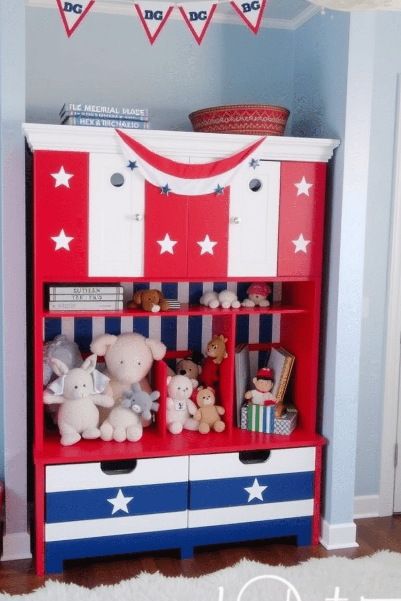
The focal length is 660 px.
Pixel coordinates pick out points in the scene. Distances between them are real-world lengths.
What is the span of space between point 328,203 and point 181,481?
1290mm

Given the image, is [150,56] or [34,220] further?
[150,56]

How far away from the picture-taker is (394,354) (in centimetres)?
303

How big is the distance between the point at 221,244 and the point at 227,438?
80 centimetres

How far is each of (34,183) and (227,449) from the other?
1275 millimetres

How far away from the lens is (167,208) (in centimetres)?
254

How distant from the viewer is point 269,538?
9.17 ft

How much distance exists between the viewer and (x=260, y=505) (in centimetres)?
270

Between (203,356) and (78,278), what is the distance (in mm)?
770

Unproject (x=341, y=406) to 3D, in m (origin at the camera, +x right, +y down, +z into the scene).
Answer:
(0.58, 0.44, 2.73)

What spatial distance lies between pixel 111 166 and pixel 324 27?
3.62ft

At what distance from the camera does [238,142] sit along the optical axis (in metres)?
2.56

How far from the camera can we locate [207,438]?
272 centimetres

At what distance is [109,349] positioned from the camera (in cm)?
272

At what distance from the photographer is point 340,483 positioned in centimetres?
276

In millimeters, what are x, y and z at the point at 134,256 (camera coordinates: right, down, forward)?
(-256, -168, 2525)

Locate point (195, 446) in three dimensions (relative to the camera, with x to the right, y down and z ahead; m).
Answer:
(-0.02, 0.58, 2.62)

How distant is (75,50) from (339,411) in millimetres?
1909

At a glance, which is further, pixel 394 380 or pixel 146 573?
pixel 394 380

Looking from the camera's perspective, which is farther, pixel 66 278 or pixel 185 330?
pixel 185 330

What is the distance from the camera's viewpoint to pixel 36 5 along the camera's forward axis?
276 cm
